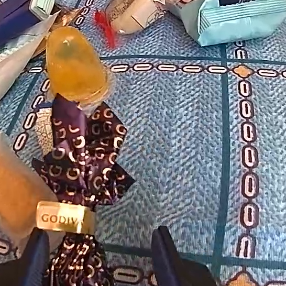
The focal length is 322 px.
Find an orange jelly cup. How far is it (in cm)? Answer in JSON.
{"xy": [74, 65], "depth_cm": 17.9}
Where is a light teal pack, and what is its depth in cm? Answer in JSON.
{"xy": [239, 12], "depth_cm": 17.2}
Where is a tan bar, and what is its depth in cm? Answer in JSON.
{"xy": [3, 185], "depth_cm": 15.0}
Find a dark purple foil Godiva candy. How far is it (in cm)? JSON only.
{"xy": [77, 274], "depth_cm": 10.8}
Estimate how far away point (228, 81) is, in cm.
17.6
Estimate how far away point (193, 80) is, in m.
0.18
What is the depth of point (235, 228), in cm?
12.3
